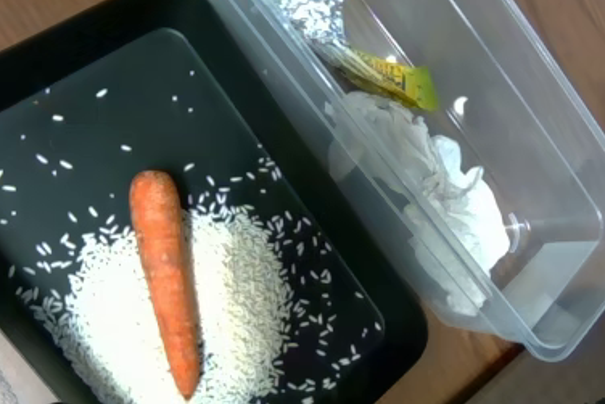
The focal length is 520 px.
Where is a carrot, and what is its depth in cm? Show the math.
Position in the image: (168, 282)
Edges: (148, 172), (195, 389)
Span in pixels = √((195 - 148)² + (389 - 172)²) = 222 px
Real span ≈ 12.7 cm
Depth = focal length · real span / span in pixels = 520 · 12.7 / 222 = 29.7 cm
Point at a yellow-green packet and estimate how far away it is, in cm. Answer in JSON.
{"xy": [382, 73], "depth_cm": 33.8}
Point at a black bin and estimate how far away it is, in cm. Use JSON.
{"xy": [5, 115], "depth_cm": 28.9}
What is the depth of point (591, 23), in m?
0.47
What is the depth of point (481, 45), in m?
0.34
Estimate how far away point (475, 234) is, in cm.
37.3
